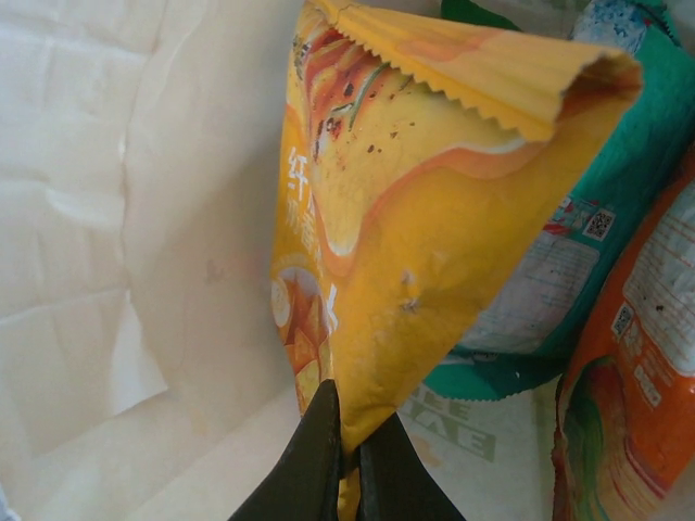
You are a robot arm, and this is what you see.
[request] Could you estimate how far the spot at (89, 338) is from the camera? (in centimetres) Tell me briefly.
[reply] The z-distance from the camera to the spot at (89, 338) is 15.1 centimetres.
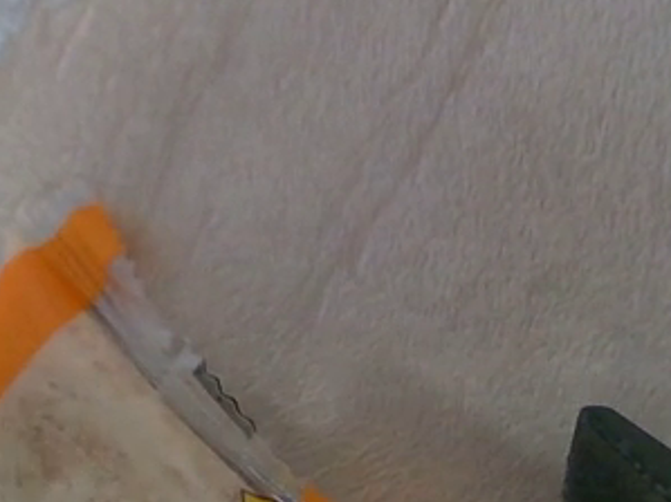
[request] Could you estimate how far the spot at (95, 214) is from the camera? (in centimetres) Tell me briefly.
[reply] The z-distance from the camera to the spot at (95, 214) is 11.4 centimetres.
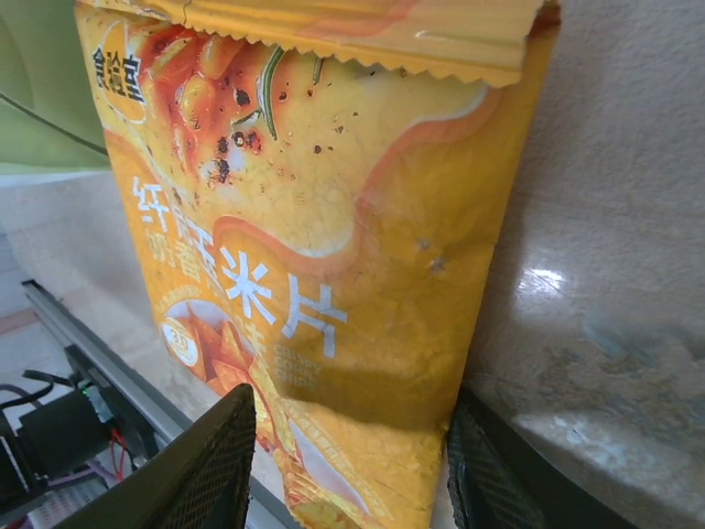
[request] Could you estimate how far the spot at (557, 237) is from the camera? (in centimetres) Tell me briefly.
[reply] The z-distance from the camera to the spot at (557, 237) is 6.7 centimetres.
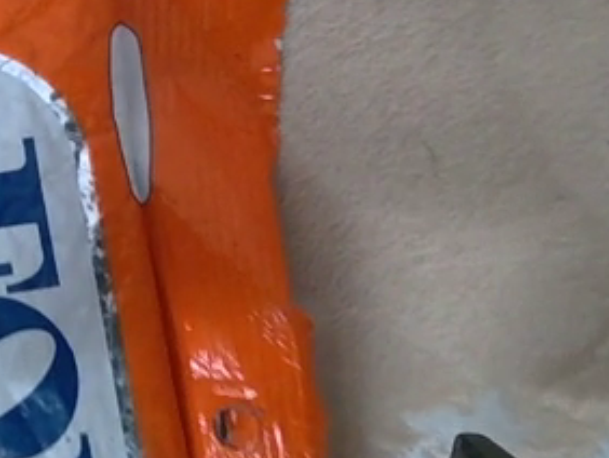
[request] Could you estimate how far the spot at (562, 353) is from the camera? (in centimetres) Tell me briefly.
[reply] The z-distance from the camera to the spot at (562, 353) is 11.1 centimetres.
